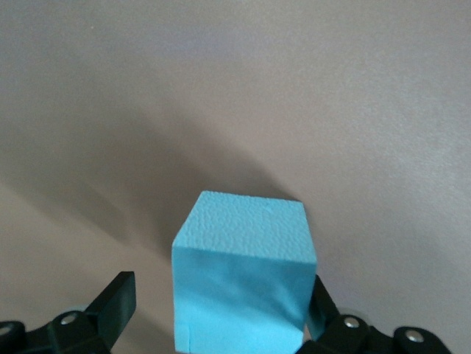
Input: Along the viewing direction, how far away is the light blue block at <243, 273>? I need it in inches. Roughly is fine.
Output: 5
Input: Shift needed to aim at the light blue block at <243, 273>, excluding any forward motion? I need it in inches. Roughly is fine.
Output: right 0, up 1
